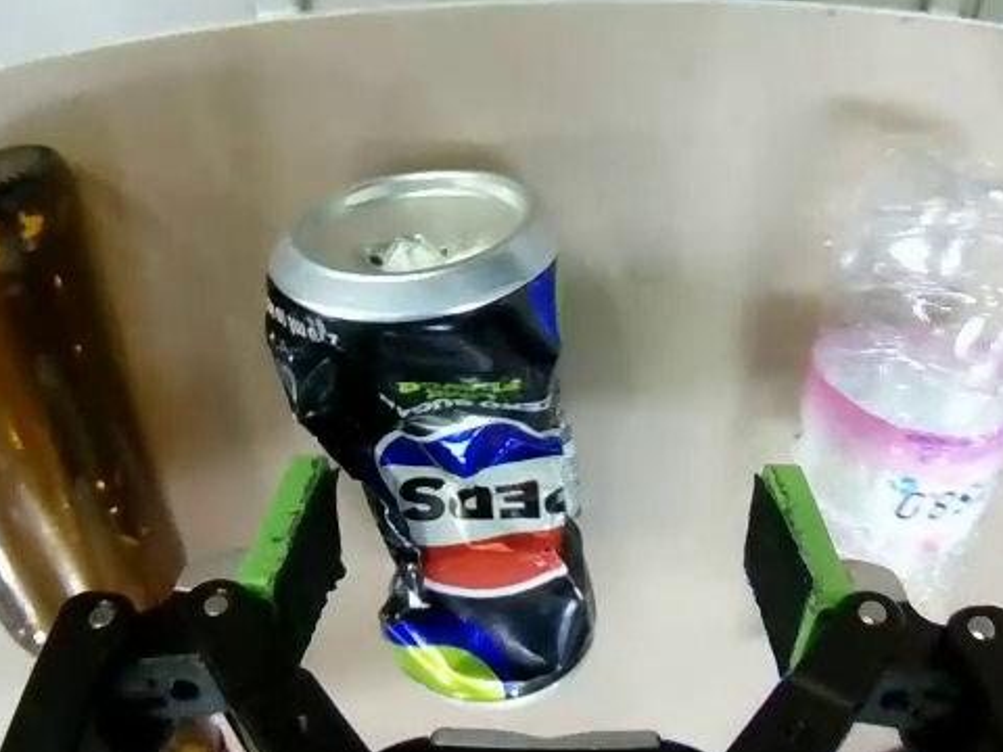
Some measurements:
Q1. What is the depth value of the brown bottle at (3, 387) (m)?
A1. I'd estimate 0.122 meters.

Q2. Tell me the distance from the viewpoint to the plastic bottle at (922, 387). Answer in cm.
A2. Somewhere near 13.4 centimeters.

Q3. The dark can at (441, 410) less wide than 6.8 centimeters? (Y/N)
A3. Y

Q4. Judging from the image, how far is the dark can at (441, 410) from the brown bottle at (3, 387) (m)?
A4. About 0.084 meters apart.

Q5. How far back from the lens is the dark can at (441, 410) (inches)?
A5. It's roughly 5.1 inches from the lens.

